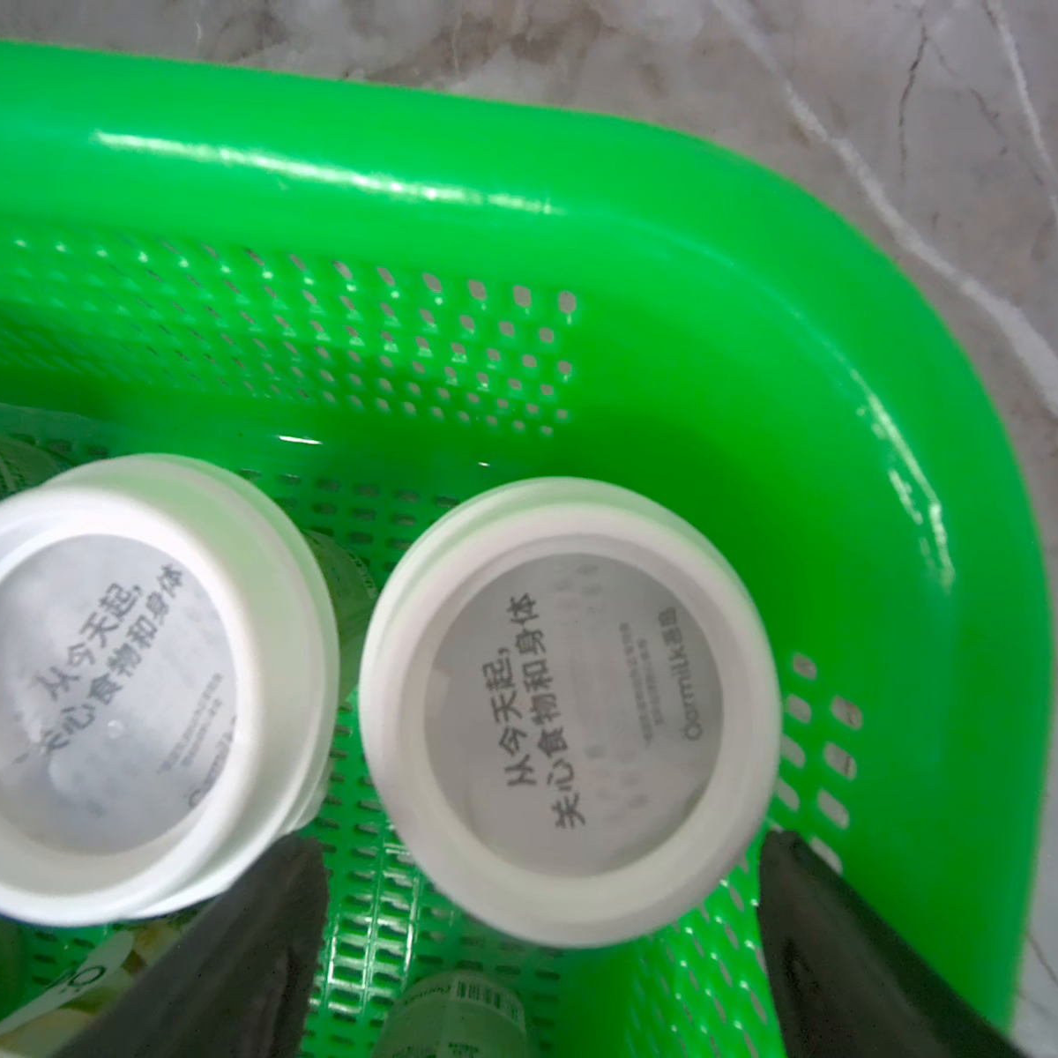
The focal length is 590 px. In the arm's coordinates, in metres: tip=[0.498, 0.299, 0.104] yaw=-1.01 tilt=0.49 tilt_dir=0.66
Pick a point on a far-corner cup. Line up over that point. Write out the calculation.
Far-corner cup: pixel (569, 715)
Where the gripper would land: (545, 858)
Error right in the image ≈ 0.004 m
Error up in the image ≈ 0.023 m
Image right, in the arm's axes = (cos(yaw), sin(yaw)) = (cos(-1.01), sin(-1.01)) = (0.532, -0.847)
Image up, in the arm's axes = (-sin(yaw), cos(yaw)) = (0.847, 0.532)
Move = error right × image right + error up × image up = 0.004 × (0.532, -0.847) + 0.023 × (0.847, 0.532) = (0.022, 0.009) m
Goal = tip + move = (0.498, 0.299) + (0.022, 0.009) = (0.520, 0.308) m
Length of the move = √(0.022² + 0.009²) = 0.024 m
Lined up to begin with (within 0.02 m)? 0.024 ≥ 0.02, so no
